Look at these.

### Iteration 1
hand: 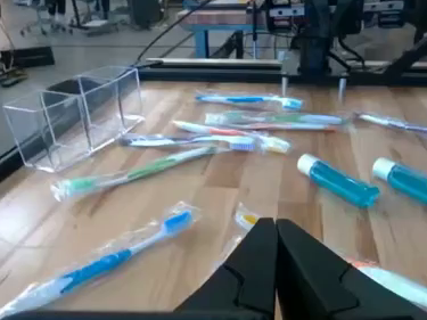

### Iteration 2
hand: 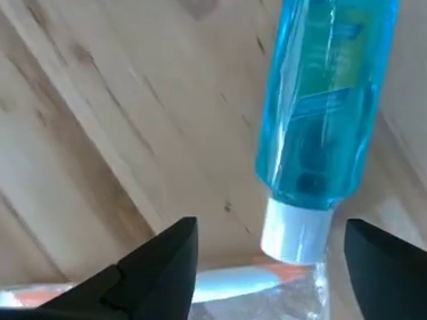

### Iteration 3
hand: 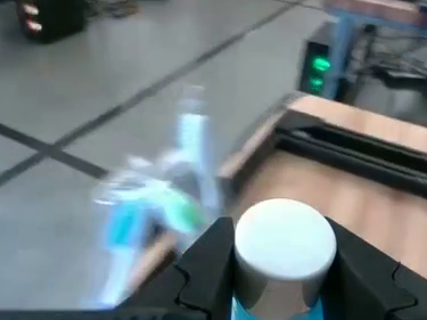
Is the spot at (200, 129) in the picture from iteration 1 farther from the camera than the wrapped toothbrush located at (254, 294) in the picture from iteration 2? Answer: Yes

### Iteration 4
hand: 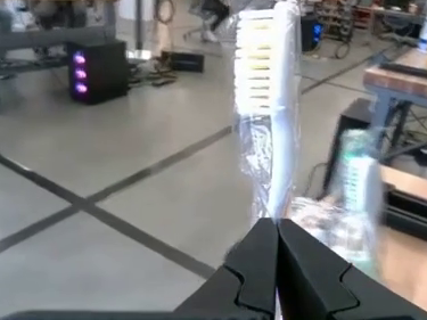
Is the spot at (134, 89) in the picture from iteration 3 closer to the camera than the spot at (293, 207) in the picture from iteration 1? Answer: No
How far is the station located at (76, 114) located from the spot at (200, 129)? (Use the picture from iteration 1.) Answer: 16.0 cm

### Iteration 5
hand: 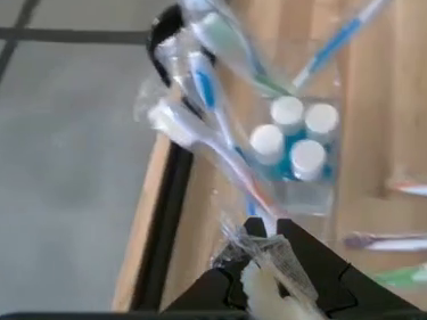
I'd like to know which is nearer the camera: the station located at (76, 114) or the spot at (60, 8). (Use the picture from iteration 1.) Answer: The station located at (76, 114)
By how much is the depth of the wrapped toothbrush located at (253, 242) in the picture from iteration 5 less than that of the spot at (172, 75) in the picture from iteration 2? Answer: 5.3 cm
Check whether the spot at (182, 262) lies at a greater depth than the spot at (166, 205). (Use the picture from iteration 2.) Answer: No
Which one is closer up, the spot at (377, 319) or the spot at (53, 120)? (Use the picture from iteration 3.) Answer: The spot at (377, 319)
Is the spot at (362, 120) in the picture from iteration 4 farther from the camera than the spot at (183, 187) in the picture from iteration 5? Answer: Yes
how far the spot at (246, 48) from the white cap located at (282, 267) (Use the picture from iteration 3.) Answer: 313.6 cm
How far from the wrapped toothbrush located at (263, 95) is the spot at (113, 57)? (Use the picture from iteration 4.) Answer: 321.9 cm
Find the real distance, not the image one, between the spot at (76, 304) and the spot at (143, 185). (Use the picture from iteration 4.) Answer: 84.3 cm
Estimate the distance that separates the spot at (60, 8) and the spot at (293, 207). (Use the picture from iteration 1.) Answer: 515.8 cm
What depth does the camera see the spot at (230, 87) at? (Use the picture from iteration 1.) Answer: 68.0 cm
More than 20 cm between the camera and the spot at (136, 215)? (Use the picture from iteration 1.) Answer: Yes
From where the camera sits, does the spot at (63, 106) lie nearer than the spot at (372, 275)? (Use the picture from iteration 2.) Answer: No
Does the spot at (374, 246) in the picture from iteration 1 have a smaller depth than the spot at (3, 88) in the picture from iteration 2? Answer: No
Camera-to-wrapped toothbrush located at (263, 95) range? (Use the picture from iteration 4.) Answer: 9.6 cm
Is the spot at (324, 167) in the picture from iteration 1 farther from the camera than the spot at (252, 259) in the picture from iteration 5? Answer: Yes
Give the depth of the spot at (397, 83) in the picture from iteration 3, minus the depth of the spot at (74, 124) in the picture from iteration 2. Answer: 201.7 cm
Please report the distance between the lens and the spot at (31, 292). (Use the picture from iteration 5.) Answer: 125.5 cm
